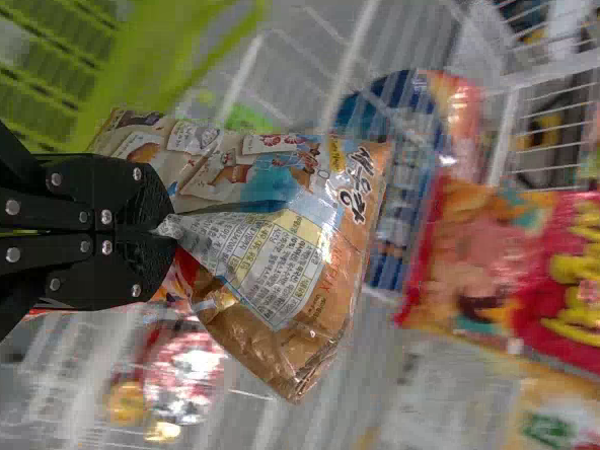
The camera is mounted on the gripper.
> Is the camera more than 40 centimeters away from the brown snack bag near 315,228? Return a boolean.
false
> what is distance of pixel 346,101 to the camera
53.9 centimeters
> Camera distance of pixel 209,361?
61.5 centimeters
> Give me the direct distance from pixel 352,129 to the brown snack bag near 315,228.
35.2 centimeters
